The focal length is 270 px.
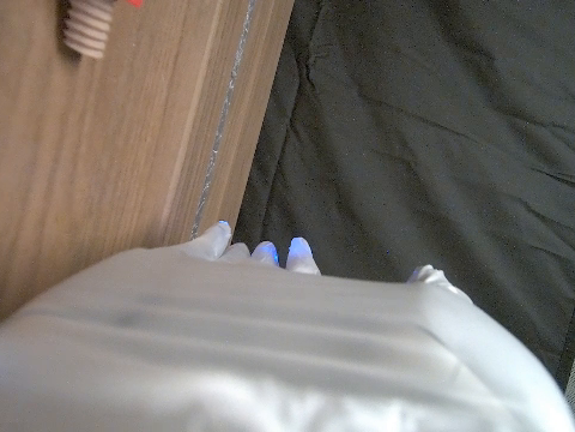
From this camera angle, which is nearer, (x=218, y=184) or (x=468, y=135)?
(x=218, y=184)

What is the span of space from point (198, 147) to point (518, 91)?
71.4 centimetres

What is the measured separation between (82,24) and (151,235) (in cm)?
12.7

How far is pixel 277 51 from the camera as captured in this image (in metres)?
0.496

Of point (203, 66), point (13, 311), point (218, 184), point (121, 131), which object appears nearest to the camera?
point (13, 311)

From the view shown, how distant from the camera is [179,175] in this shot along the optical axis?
0.705 feet

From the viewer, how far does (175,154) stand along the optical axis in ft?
0.649

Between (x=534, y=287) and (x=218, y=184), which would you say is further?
(x=534, y=287)

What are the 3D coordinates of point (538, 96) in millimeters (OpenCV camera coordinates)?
(559, -244, 593)

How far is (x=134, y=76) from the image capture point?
0.135 m

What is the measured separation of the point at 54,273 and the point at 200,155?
0.156 metres

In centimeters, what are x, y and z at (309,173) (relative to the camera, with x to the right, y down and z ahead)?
(4.7, -8.2, 56.1)

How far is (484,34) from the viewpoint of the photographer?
588mm

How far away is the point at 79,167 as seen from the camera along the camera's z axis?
0.374ft

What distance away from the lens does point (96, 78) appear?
4.38 inches

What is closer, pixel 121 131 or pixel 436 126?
pixel 121 131

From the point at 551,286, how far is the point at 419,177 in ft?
1.258

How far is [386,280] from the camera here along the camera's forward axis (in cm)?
56.5

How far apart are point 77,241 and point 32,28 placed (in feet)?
0.253

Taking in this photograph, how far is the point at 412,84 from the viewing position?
57.7 centimetres

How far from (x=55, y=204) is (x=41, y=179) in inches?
0.48

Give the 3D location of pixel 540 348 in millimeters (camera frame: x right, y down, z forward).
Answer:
(574, 277, 586)

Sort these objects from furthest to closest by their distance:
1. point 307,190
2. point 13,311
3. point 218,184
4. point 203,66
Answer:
point 307,190 > point 218,184 > point 203,66 > point 13,311
